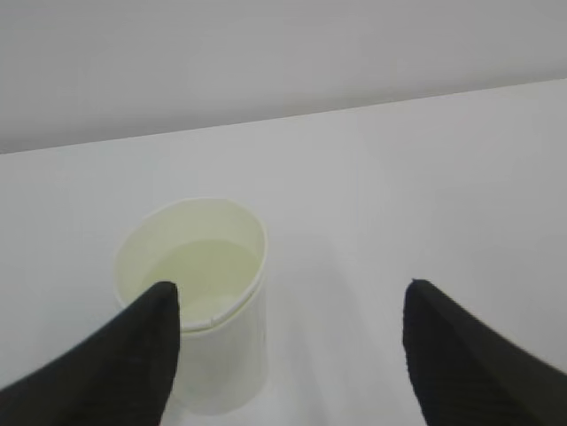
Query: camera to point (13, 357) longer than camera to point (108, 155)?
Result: nope
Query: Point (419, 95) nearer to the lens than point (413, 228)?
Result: nope
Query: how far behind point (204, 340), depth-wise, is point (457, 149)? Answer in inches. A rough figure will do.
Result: That's about 9 inches.
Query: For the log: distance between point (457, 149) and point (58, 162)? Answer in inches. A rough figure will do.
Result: About 15 inches.
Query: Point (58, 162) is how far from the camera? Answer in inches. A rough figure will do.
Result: It's 16 inches away.
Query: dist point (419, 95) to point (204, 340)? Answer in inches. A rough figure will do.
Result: Around 17 inches, point to point.
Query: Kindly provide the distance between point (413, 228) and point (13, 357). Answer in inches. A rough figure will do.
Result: That's roughly 11 inches.
